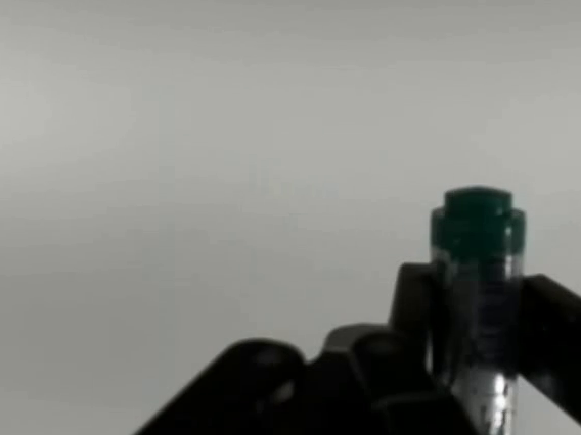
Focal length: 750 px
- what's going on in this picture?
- dark gripper fingers are around a shiny, marker-like cylinder with a dark green top, against a plain grey background.
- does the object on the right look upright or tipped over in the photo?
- it looks upright in the photo.
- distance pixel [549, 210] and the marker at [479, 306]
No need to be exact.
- about 171mm
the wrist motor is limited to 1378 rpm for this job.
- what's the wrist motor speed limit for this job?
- the wrist motor is limited to 1378 rpm.
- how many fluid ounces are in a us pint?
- there are 16 us fluid ounces in a us pint.
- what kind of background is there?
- a plain, pale grey surface
